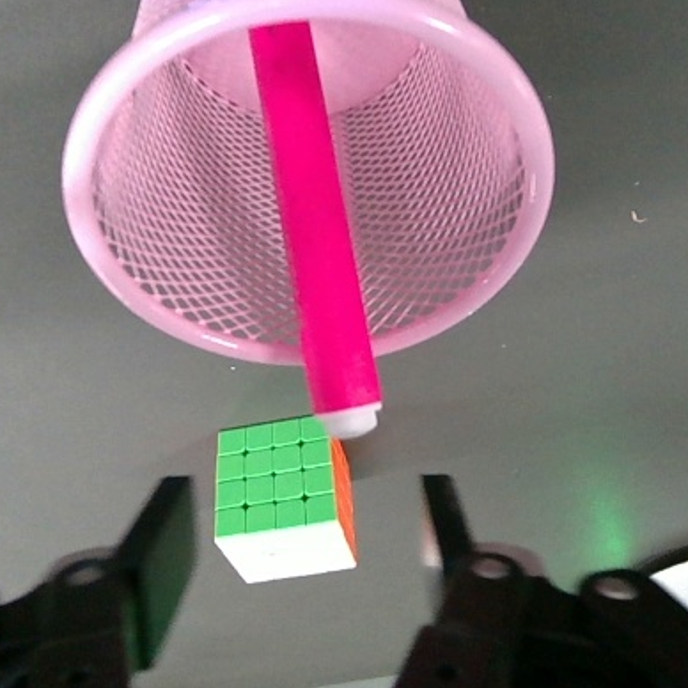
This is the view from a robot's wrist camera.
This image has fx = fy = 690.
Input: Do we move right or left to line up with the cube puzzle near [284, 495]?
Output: left
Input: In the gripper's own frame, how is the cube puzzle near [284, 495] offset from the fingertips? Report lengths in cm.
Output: left by 2.2 centimeters, down by 5.5 centimeters, forward by 16.1 centimeters
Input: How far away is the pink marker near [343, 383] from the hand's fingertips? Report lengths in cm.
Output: 4.7 centimeters
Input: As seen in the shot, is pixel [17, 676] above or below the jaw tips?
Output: below
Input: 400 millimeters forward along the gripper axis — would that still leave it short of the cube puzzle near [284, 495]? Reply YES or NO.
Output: NO
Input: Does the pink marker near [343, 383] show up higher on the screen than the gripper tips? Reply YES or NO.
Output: YES
